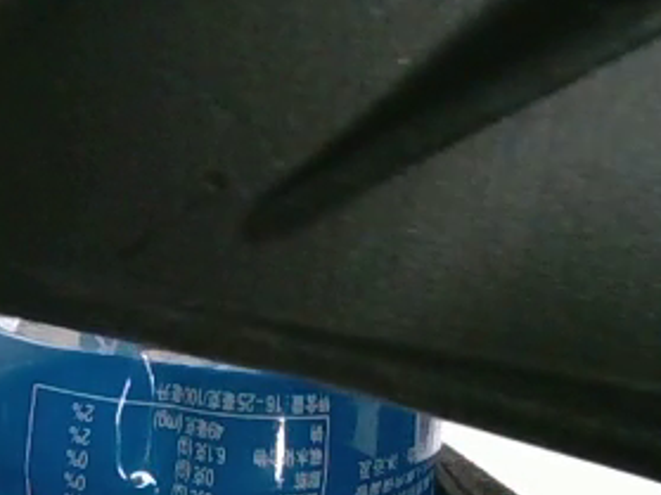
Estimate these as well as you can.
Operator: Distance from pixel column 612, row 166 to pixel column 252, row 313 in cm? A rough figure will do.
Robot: 3
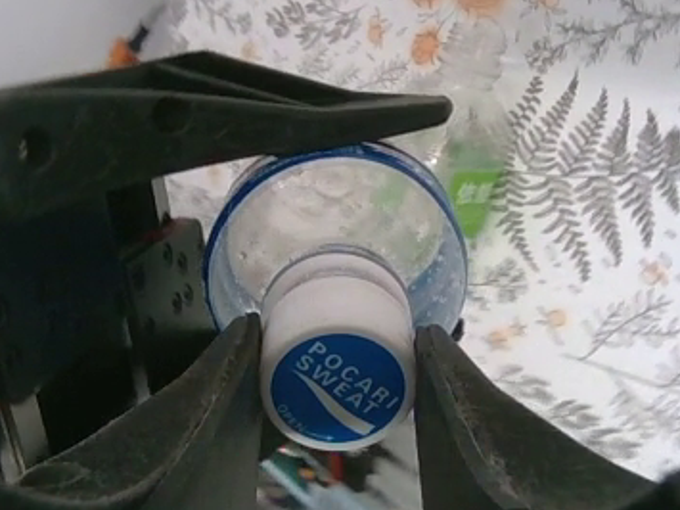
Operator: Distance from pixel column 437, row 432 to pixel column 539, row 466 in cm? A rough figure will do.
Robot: 2
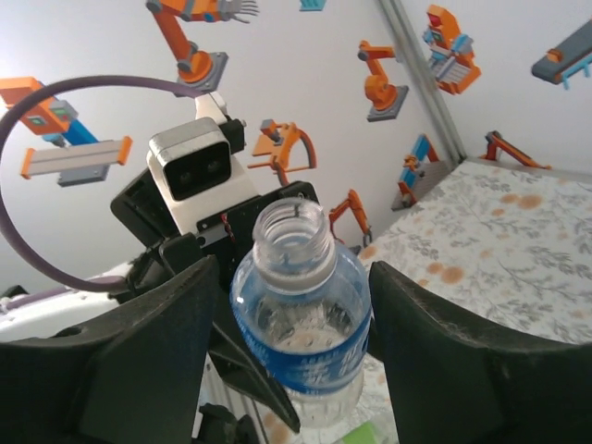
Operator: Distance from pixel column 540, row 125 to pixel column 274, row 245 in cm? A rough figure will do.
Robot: 74
